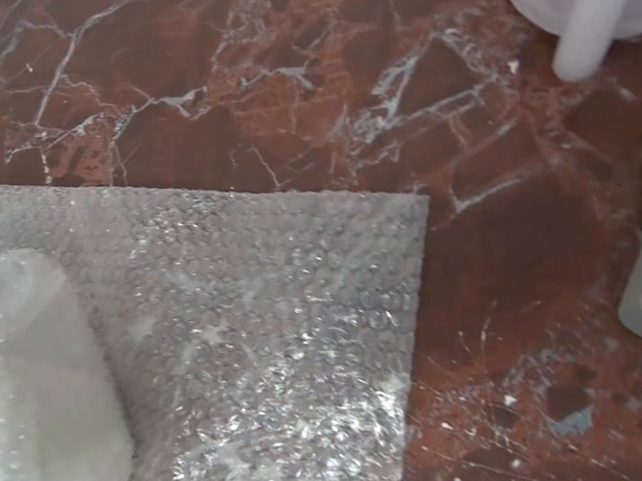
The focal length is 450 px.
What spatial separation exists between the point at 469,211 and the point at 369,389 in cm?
9.7

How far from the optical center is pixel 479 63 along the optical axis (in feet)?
0.842

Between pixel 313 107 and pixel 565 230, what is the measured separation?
15.1 cm

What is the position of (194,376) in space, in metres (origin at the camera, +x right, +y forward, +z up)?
(-0.074, 0.252, -0.074)

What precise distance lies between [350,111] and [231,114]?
3.18 inches

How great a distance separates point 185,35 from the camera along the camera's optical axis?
33.1 cm

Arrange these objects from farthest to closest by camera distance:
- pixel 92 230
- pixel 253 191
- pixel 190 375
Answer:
pixel 92 230, pixel 253 191, pixel 190 375

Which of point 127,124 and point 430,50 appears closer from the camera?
point 430,50

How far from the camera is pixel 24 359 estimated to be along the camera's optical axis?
201 millimetres

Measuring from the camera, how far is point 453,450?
20.5cm

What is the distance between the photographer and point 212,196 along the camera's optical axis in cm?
28.4

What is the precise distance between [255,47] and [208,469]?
247 millimetres

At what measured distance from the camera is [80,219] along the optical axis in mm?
313

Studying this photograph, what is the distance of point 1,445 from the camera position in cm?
16.7

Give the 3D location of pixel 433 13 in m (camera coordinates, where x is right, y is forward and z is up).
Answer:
(0.063, 0.274, 0.120)

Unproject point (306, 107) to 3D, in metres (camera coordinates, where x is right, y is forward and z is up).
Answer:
(-0.010, 0.282, 0.075)

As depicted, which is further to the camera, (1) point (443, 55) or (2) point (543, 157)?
(1) point (443, 55)

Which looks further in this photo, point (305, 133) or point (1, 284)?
point (305, 133)

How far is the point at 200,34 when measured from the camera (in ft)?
1.072

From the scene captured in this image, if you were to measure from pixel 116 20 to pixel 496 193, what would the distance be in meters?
0.314

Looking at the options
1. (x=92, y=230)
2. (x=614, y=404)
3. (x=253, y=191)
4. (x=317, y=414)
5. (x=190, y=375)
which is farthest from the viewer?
(x=92, y=230)

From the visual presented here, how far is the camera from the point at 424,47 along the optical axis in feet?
0.884

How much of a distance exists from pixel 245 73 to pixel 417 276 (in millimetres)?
171
